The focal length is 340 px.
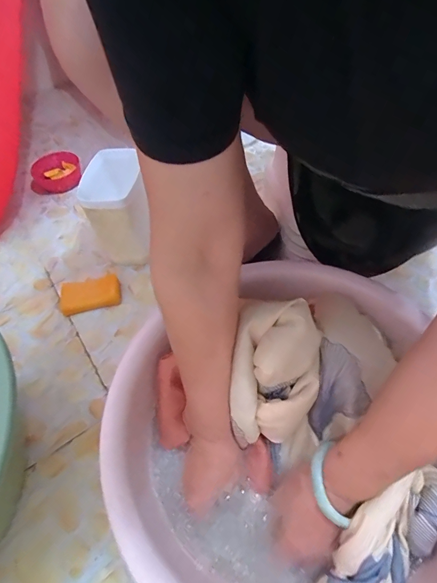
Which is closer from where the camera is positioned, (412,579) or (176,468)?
(412,579)

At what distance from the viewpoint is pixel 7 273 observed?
2.255ft

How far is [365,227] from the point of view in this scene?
446 millimetres

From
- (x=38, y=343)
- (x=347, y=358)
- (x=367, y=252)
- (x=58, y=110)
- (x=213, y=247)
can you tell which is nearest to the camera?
(x=213, y=247)

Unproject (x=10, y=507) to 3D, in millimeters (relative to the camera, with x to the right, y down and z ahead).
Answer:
(-269, 279, 442)

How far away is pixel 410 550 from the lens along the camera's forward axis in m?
0.31

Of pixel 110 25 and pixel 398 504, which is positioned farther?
pixel 398 504

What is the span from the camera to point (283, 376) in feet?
1.15

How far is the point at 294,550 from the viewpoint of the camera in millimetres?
348

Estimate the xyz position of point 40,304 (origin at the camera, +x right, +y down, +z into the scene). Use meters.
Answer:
(-0.333, 0.024, 0.640)

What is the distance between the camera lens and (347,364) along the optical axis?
1.183 ft

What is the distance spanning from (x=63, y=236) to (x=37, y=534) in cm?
54.5

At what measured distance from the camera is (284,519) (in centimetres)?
35.6

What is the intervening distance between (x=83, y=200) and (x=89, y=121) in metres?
0.60

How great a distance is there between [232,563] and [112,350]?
348 mm

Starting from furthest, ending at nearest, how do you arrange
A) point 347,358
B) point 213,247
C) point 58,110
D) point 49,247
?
1. point 58,110
2. point 49,247
3. point 347,358
4. point 213,247

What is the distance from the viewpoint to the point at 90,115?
3.400 feet

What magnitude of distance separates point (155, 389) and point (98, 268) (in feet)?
1.13

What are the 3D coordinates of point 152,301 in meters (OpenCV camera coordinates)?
(-0.122, 0.019, 0.631)

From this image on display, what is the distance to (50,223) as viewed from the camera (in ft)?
2.53

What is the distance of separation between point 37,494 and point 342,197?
0.55 metres

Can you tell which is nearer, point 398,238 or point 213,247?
point 213,247

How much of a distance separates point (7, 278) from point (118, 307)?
0.805 feet
